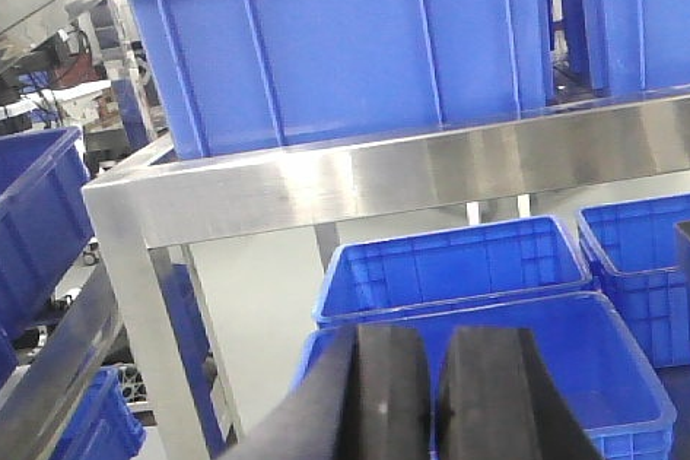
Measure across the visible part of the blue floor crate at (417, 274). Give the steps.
True size ≈ 43.5 cm
Opposite edges: (323, 289), (577, 251)
Apparent size = sqrt((577 - 323)^2 + (289 - 251)^2) = 257 px
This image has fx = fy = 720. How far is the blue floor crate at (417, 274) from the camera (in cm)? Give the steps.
Distance = focal length * true size / apparent size = 720 * 43.5 / 257 = 121.9 cm
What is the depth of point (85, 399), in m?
1.193
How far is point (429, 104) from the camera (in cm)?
59.1
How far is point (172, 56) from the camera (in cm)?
57.6
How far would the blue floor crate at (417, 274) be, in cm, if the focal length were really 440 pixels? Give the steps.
Distance = focal length * true size / apparent size = 440 * 43.5 / 257 = 74.5 cm
